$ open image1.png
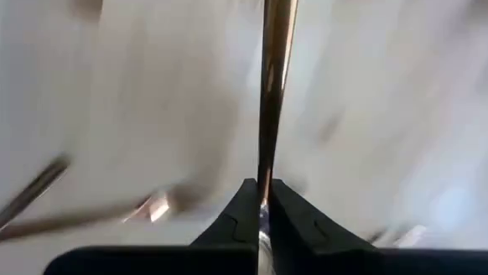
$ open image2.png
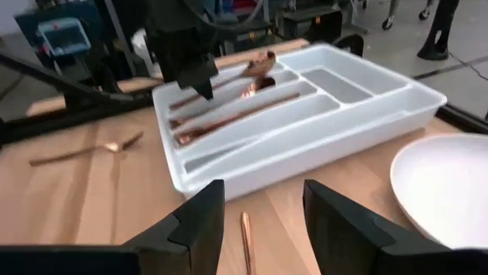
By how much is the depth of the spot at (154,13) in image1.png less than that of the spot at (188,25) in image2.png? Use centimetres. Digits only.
19.0
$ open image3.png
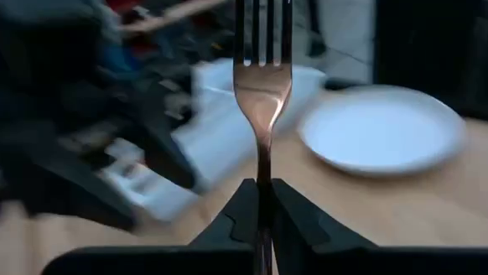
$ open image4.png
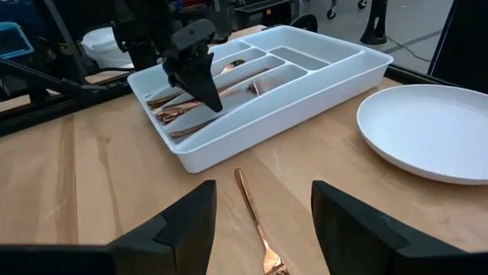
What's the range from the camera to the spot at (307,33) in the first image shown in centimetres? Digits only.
17.9
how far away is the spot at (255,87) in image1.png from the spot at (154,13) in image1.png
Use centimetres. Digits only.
7.4
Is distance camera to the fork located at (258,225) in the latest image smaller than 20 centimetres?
No.
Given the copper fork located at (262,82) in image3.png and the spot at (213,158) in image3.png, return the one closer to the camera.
copper fork located at (262,82) in image3.png
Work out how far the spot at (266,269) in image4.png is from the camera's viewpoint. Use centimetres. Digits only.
24.3
